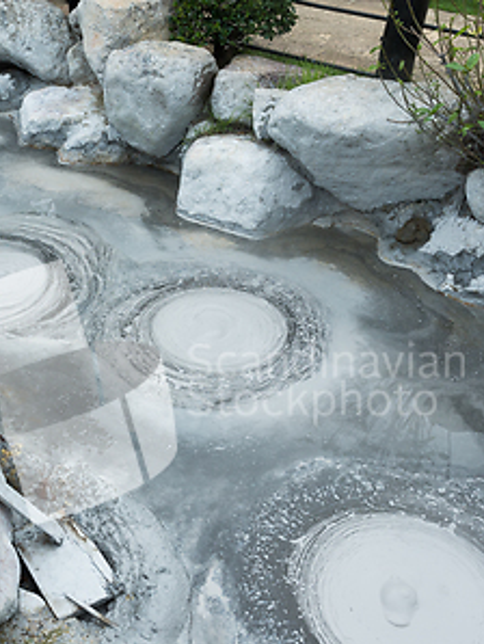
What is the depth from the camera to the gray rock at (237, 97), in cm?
433.6
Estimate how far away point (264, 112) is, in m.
4.117
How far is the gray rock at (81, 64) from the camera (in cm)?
519.9
